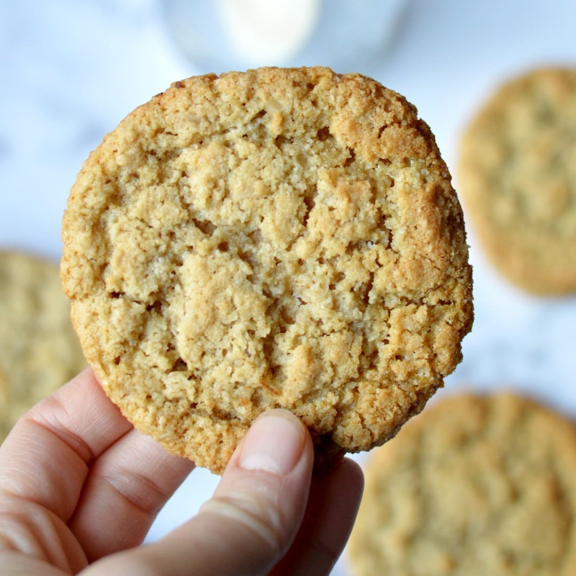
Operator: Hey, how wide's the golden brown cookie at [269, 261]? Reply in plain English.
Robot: The golden brown cookie at [269, 261] has a width of 3.2 in.
